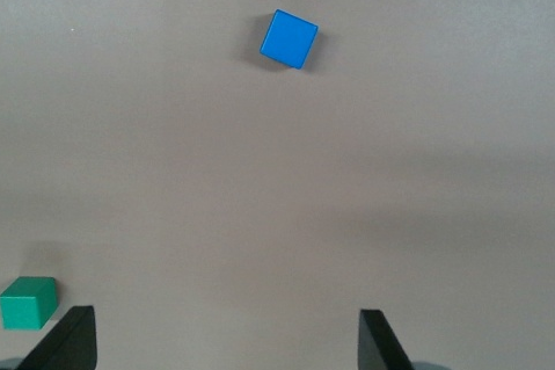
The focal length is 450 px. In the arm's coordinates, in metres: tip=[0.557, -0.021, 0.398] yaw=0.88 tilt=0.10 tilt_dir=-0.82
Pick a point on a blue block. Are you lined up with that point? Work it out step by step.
Blue block: pixel (290, 38)
Where the gripper would land: (253, 135)
Gap right in the image ≈ 0.041 m
Gap up in the image ≈ 0.115 m
Image right, in the arm's axes = (cos(yaw), sin(yaw)) = (cos(0.88), sin(0.88)) = (0.637, 0.771)
Image up, in the arm's axes = (-sin(yaw), cos(yaw)) = (-0.771, 0.637)
Move = gap right * image right + gap up * image up = 0.041 * (0.637, 0.771) + 0.115 * (-0.771, 0.637) = (-0.063, 0.105) m
Goal = tip + move = (0.557, -0.021) + (-0.063, 0.105) = (0.494, 0.084) m
Distance to move = sqrt((-0.063)^2 + 0.105^2) = 0.122 m
Lined up (within 0.02 m)? 0.122 >= 0.02, so no
